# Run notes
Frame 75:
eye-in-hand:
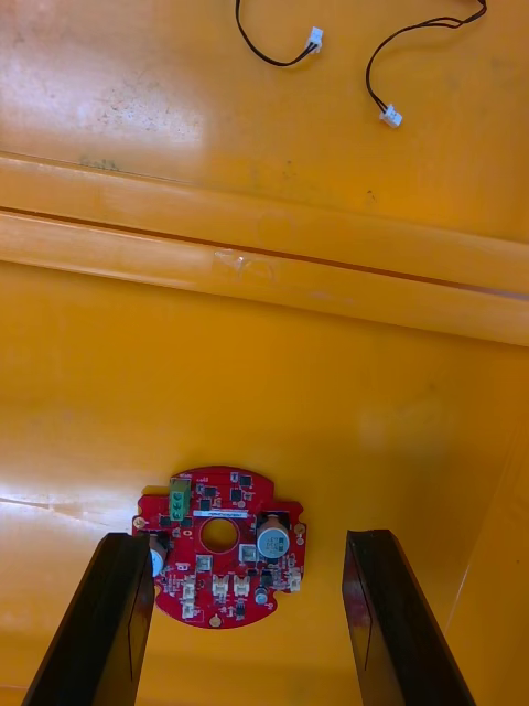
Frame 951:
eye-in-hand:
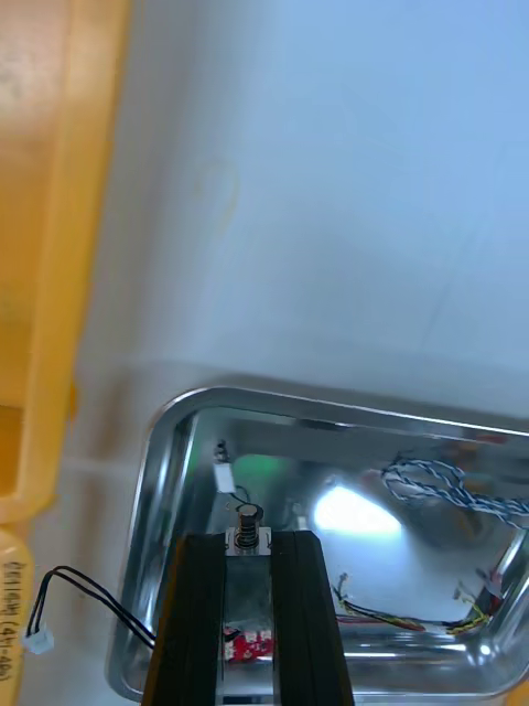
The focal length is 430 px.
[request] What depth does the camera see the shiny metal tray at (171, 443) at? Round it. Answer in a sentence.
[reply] From the lens, the shiny metal tray at (171, 443) is about 25 centimeters away.
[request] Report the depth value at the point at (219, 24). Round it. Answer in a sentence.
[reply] From where the picture was taken, the point at (219, 24) is about 19 centimeters away.
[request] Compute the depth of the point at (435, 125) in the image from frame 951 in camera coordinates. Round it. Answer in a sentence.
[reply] The estimated depth of the point at (435, 125) in the image from frame 951 from the camera is 22 centimeters.
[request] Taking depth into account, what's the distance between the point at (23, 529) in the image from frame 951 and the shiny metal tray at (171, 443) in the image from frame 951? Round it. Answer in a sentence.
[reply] The point at (23, 529) in the image from frame 951 and the shiny metal tray at (171, 443) in the image from frame 951 sit about 8 centimeters from each other.
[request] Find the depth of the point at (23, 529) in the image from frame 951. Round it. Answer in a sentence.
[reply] Relative to the camera, the point at (23, 529) in the image from frame 951 sits at a depth of 20 centimeters.
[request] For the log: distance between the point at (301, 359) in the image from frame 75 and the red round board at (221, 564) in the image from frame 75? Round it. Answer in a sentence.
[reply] The point at (301, 359) in the image from frame 75 and the red round board at (221, 564) in the image from frame 75 are 12 centimeters apart.
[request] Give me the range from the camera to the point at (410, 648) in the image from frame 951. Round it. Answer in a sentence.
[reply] The depth of the point at (410, 648) in the image from frame 951 is 37 centimeters.
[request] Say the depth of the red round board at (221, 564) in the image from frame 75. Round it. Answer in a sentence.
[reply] The distance between the lens and the red round board at (221, 564) in the image from frame 75 is 23 centimeters.
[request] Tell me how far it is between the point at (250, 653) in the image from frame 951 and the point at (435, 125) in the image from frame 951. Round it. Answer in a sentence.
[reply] Measured point to point, the point at (250, 653) in the image from frame 951 and the point at (435, 125) in the image from frame 951 are 38 centimeters apart.
